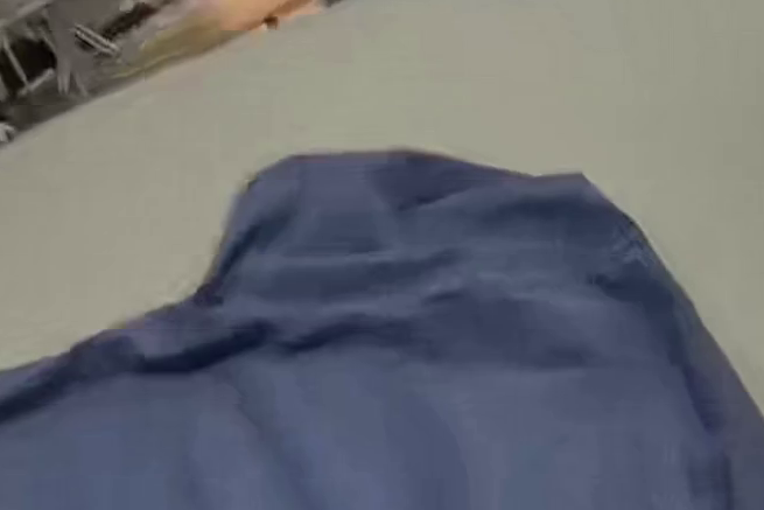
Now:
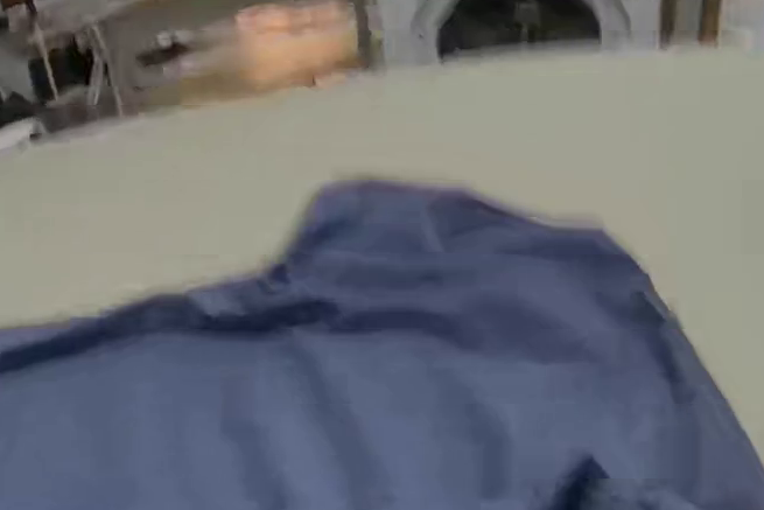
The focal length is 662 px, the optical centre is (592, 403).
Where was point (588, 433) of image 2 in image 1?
[587, 459]
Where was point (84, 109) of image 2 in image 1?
[57, 92]
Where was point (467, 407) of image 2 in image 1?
[438, 442]
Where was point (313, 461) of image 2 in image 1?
out of view
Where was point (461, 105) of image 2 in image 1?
[418, 32]
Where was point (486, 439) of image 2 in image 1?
[464, 485]
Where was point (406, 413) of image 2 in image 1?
[370, 456]
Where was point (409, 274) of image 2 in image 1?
[357, 271]
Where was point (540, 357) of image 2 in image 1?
[520, 362]
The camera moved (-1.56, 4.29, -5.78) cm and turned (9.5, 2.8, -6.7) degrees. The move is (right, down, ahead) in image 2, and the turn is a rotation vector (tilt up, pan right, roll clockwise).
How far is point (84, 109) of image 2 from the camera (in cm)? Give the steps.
Match in image 1: (57, 92)
Lens distortion: too large to triangulate
Depth ≈ 355.7 cm
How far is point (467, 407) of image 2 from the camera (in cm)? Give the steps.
Match in image 1: (438, 442)
Lens distortion: small
Without the rotation = (438, 442) rotated by (-9.5, -2.8, 6.7) degrees = (390, 534)
Parallax in y = 534 - 407 = 127 px
Pixels from centre = 534 - 403 = 131 px
Depth = (focal length × move down - pixels from centre × move ahead) / parallax = (662 × 4.29 - 131 × (-5.78)) / 127 = (2839.98 - (-757.18)) / 127 = 3597.16 / 127 = 28.3 cm
